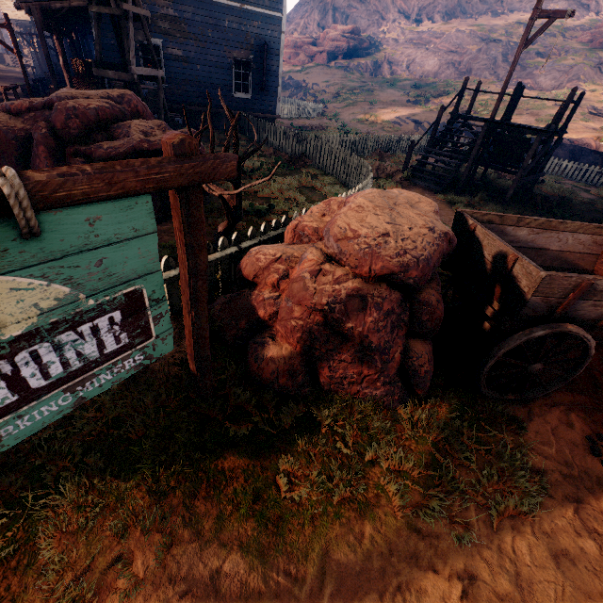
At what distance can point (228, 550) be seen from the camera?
2100 mm

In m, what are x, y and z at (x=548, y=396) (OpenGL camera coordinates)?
(3.02, -1.16, -3.69)

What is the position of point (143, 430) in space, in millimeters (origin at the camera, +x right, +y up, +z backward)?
(-1368, -1115, -2613)

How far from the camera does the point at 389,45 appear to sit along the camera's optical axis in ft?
154

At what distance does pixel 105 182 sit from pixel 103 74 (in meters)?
11.2

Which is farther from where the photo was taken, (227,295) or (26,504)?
(227,295)

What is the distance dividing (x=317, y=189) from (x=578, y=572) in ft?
30.8

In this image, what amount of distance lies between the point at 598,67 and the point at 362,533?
1911 inches

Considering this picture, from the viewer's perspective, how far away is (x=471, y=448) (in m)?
3.00

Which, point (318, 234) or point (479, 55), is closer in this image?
point (318, 234)

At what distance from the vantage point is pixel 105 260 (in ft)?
5.01

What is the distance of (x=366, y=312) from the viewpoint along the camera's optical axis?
9.42ft

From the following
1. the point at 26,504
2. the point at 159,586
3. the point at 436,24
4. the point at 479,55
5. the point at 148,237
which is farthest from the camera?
the point at 436,24

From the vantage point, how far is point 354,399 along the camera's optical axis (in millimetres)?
3156

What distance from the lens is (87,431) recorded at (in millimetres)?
2635

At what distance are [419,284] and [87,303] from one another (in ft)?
9.16

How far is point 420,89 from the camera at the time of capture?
35438 millimetres

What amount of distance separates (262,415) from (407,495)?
142 cm

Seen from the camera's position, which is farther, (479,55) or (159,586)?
(479,55)

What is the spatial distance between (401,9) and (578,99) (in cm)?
6088

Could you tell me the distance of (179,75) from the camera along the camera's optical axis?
547 inches

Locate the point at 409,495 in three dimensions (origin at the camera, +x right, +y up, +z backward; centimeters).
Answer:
(92, -165, -256)

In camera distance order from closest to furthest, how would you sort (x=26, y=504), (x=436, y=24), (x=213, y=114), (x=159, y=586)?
(x=159, y=586), (x=26, y=504), (x=213, y=114), (x=436, y=24)
